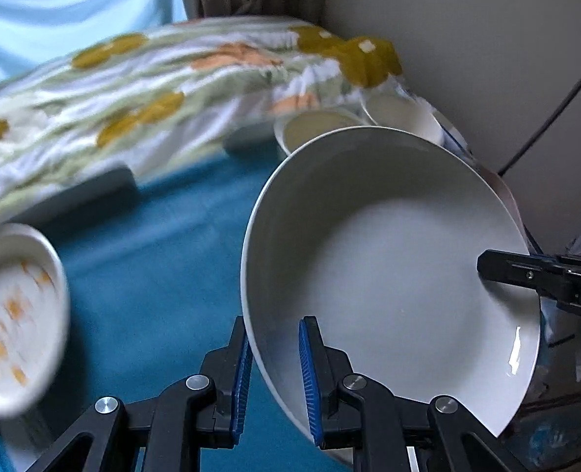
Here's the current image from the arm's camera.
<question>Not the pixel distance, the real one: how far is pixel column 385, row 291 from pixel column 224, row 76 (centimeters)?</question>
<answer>64.9 cm</answer>
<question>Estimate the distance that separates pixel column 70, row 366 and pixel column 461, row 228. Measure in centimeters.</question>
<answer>31.2 cm</answer>
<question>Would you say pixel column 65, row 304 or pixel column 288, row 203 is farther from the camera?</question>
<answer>pixel column 65, row 304</answer>
